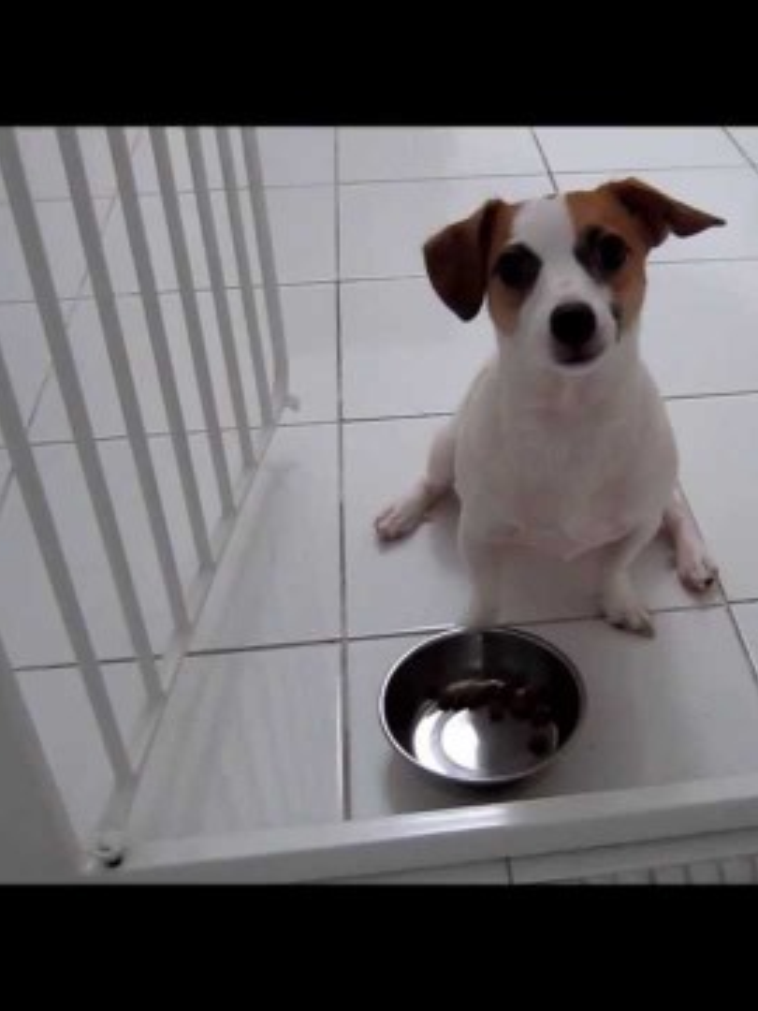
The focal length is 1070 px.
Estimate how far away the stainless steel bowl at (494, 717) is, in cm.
110.3
